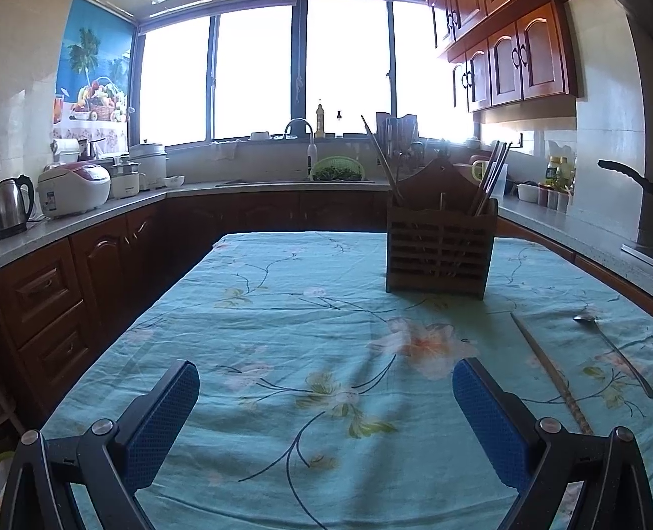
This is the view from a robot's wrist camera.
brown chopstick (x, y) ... (551, 372)
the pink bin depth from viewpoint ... pink bin not found
